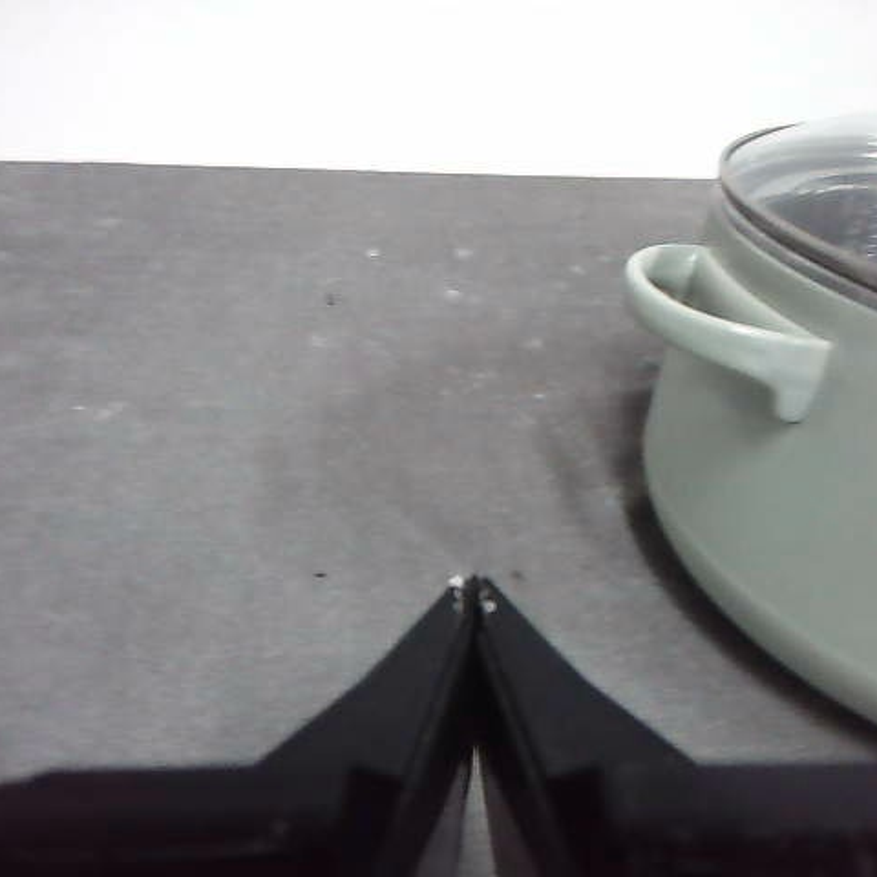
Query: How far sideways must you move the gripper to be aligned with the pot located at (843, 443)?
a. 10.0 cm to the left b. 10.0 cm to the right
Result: b.
